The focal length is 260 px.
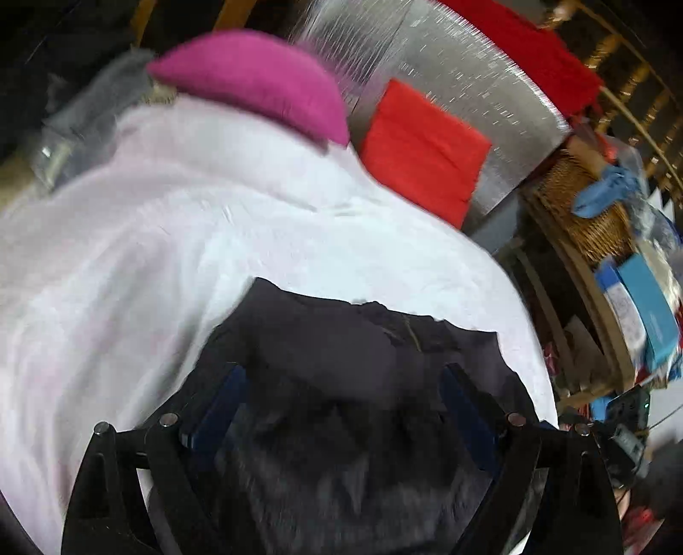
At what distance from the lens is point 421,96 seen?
0.626m

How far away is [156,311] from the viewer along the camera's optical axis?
207mm

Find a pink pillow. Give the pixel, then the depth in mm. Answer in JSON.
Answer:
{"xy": [255, 77], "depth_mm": 301}

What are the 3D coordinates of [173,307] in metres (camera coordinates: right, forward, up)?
(-0.164, 0.219, -0.014)

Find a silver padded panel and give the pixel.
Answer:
(469,77)

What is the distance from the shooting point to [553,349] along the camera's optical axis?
756 mm

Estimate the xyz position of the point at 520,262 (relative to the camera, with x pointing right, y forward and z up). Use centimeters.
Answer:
(83.9, 100.7, 14.1)

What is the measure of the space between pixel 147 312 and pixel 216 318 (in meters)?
0.073

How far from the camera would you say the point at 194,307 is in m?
0.232

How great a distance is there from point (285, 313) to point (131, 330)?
0.159m

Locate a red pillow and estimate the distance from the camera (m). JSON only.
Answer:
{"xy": [422, 144], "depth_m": 0.653}

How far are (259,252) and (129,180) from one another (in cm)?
26.4

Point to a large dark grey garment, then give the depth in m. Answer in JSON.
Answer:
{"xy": [363, 333], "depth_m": 0.287}

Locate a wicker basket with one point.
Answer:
(576,200)

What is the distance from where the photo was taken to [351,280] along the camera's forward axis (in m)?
0.367

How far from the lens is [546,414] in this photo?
1.441 ft

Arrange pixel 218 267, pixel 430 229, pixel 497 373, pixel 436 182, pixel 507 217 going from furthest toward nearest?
pixel 507 217, pixel 436 182, pixel 430 229, pixel 497 373, pixel 218 267

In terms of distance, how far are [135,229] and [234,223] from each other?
0.139m

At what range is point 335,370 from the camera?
0.243m

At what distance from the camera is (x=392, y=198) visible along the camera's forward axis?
0.579m

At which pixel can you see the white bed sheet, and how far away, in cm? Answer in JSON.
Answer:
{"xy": [170, 235], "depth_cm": 26.3}

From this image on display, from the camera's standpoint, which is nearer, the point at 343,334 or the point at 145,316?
the point at 145,316

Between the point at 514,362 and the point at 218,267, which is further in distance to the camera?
the point at 514,362
